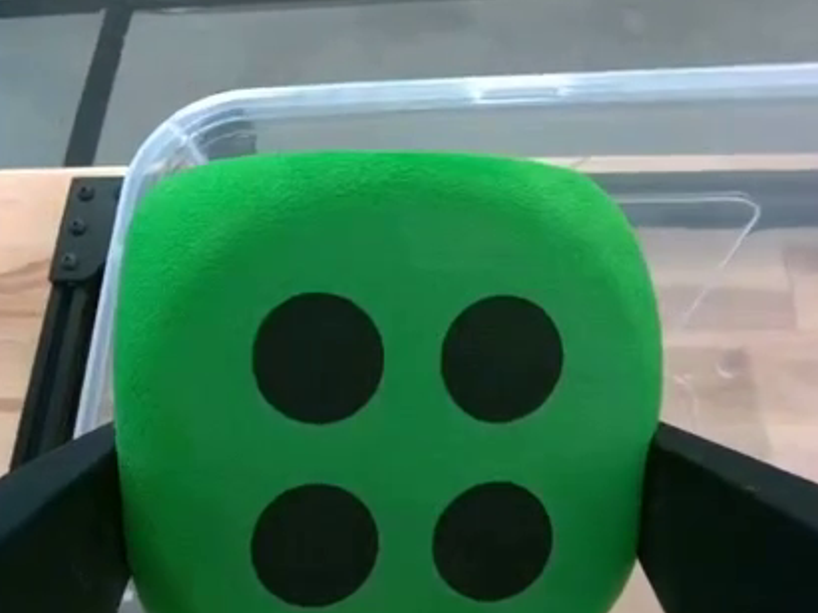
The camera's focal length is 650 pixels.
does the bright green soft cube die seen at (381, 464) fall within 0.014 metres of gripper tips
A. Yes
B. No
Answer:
B
